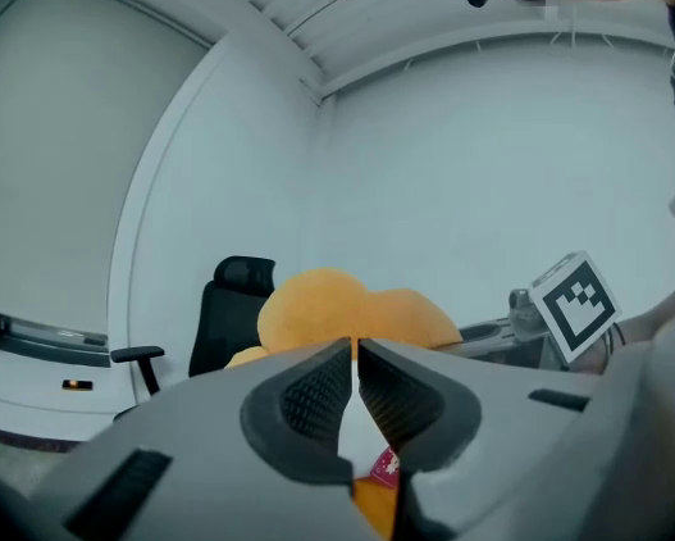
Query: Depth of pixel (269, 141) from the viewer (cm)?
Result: approximately 107.8 cm
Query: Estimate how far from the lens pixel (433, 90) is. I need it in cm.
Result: approximately 83.8 cm
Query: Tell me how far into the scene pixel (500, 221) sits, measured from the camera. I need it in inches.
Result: approximately 25.3 in
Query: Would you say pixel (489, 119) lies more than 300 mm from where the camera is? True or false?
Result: true
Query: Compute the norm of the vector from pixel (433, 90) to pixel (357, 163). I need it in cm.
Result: approximately 72.8 cm
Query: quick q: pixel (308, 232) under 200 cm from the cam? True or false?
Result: true
